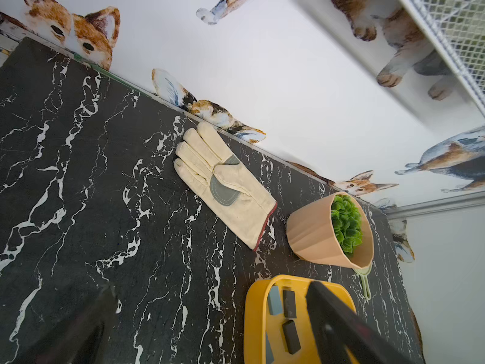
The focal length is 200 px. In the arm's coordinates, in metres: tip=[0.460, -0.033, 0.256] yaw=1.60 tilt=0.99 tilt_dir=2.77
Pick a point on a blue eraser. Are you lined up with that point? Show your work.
Blue eraser: at (275, 305)
Where the gripper would land if it went straight down: (126, 280)
Offset right in the picture: about 0.268 m
Offset up in the picture: about -0.045 m
Picture right, in the arm's axes = (cos(yaw), sin(yaw)) = (cos(1.60), sin(1.60)) = (-0.029, 1.000)
Picture up, in the arm's axes = (-sin(yaw), cos(yaw)) = (-1.000, -0.029)
Move = offset right * picture right + offset up * picture up = 0.268 * (-0.029, 1.000) + (-0.045) * (-1.000, -0.029) = (0.037, 0.269) m
Target = tip + move = (0.460, -0.033) + (0.037, 0.269) = (0.497, 0.236) m
Distance to move = sqrt(0.037^2 + 0.269^2) = 0.272 m
Lined up (within 0.02 m)? 0.272 >= 0.02, so no
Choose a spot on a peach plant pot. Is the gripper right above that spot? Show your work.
Peach plant pot: at (313, 241)
Where the gripper would land if it went straight down: (126, 280)
Offset right in the picture: about 0.320 m
Offset up in the picture: about 0.059 m
Picture right, in the arm's axes = (cos(yaw), sin(yaw)) = (cos(1.60), sin(1.60)) = (-0.029, 1.000)
Picture up, in the arm's axes = (-sin(yaw), cos(yaw)) = (-1.000, -0.029)
Move = offset right * picture right + offset up * picture up = 0.320 * (-0.029, 1.000) + 0.059 * (-1.000, -0.029) = (-0.068, 0.318) m
Target = tip + move = (0.460, -0.033) + (-0.068, 0.318) = (0.392, 0.285) m
Distance to move = sqrt((-0.068)^2 + 0.318^2) = 0.325 m
Lined up (within 0.02 m)? 0.325 >= 0.02, so no
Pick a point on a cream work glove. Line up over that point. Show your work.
Cream work glove: at (210, 170)
Where the gripper would land if it went straight down: (126, 280)
Offset right in the picture: about 0.127 m
Offset up in the picture: about 0.185 m
Picture right, in the arm's axes = (cos(yaw), sin(yaw)) = (cos(1.60), sin(1.60)) = (-0.029, 1.000)
Picture up, in the arm's axes = (-sin(yaw), cos(yaw)) = (-1.000, -0.029)
Move = offset right * picture right + offset up * picture up = 0.127 * (-0.029, 1.000) + 0.185 * (-1.000, -0.029) = (-0.189, 0.122) m
Target = tip + move = (0.460, -0.033) + (-0.189, 0.122) = (0.271, 0.089) m
Distance to move = sqrt((-0.189)^2 + 0.122^2) = 0.225 m
Lined up before the move (within 0.02 m)? 0.225 >= 0.02, so no
